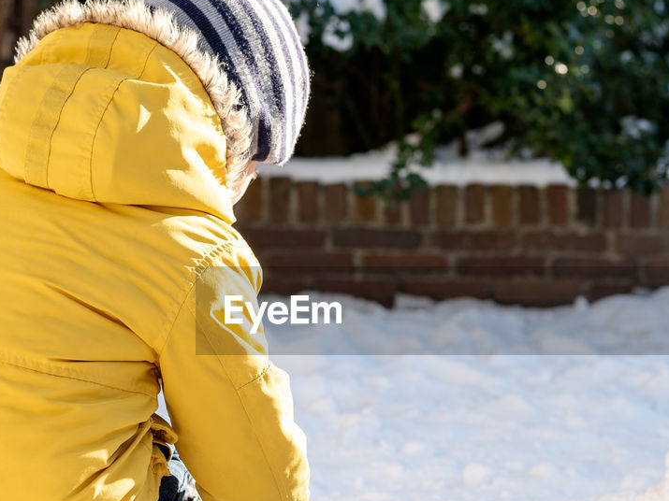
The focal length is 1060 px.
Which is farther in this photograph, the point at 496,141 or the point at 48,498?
the point at 496,141

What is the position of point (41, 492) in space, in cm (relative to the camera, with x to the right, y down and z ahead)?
(-36, 30, 132)

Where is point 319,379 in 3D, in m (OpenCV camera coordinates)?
(-0.04, 0.37, 3.01)

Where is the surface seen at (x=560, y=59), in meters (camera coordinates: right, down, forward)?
(0.74, -0.62, 3.49)

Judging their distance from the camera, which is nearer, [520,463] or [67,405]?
[67,405]

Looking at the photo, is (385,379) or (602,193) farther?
(602,193)

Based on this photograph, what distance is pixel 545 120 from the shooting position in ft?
11.5

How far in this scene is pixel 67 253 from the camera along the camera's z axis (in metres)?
1.35

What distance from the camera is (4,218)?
4.57ft

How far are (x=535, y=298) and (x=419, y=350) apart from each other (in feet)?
2.30

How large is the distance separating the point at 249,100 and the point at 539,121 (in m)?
2.11

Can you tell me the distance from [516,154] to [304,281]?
91 centimetres

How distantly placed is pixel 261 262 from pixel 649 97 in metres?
1.55

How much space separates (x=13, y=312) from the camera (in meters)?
1.34

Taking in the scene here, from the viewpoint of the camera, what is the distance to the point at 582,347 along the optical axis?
3389 millimetres

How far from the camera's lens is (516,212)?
3847mm

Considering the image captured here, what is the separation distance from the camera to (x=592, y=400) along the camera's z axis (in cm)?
287

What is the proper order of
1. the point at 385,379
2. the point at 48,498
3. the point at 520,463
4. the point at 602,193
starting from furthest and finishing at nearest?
1. the point at 602,193
2. the point at 385,379
3. the point at 520,463
4. the point at 48,498

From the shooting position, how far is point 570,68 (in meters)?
3.42

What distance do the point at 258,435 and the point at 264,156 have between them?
1.50ft

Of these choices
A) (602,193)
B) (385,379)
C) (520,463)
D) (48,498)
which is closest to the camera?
(48,498)

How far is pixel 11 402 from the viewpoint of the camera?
1.32 m

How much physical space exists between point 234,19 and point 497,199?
7.93 ft
